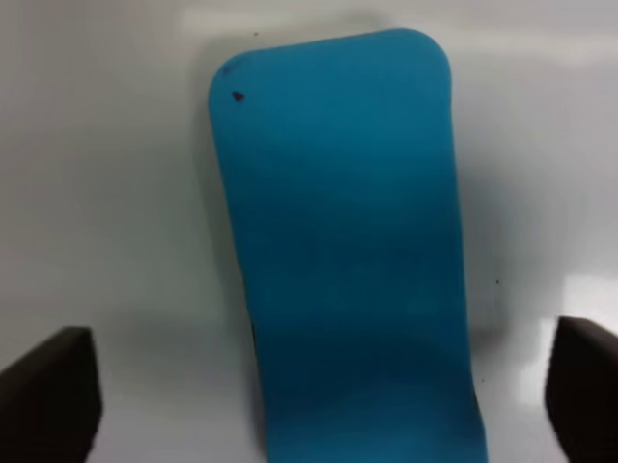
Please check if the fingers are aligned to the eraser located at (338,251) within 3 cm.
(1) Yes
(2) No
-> 1
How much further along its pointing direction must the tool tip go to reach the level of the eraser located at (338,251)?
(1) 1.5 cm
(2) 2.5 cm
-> 2
